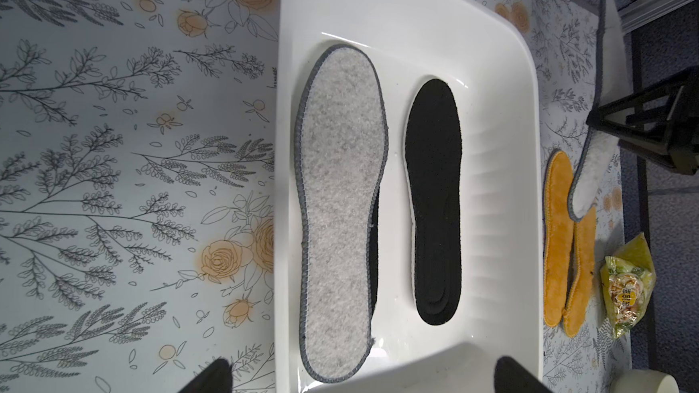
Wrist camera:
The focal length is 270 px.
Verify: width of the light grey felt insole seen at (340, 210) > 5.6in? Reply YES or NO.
NO

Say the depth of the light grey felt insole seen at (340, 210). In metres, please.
0.216m

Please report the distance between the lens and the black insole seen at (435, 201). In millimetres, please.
276mm

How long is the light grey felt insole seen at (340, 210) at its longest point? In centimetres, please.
25.8cm

